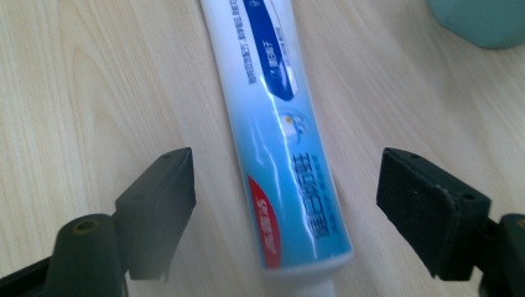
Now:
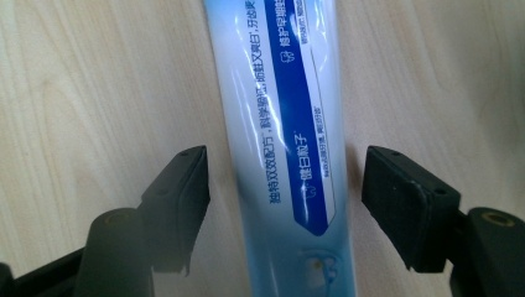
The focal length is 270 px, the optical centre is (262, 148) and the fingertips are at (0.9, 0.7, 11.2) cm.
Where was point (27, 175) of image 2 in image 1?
[55, 118]
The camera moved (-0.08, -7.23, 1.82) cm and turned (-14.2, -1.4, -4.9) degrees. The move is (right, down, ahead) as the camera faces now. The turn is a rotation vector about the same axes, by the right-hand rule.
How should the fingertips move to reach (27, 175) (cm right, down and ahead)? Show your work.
Same point in image 1: (55, 118)
Lens distortion: small
Without the rotation = (55, 118) rotated by (14.2, 1.4, 4.9) degrees = (58, 29)
Parallax in y = 29 − 175 = -146 px
Pixels from centre = 29 − 148 = -119 px
Depth = (focal length × move down − pixels from centre × move ahead) ÷ parallax = (270 × (-7.23) − (-119) × 1.82) ÷ (-146) = (-1952.1 − (-216.58)) ÷ (-146) = -1735.52 ÷ (-146) = 11.9 cm
Right of the camera = (x − centre x) × depth ÷ focal length = (27 − 262) × 11.9 ÷ 270 = -10.4 cm
Down from the camera = (y − centre y) × depth ÷ focal length = (175 − 148) × 11.9 ÷ 270 = 1.2 cm
From the fingertips = (right, down, depth) − fingertips = (-10.4, 1.2, 11.9) − (0.9, 0.7, 11.2) = (-11.3, 0.5, 0.7) cm
Between the fingers? no
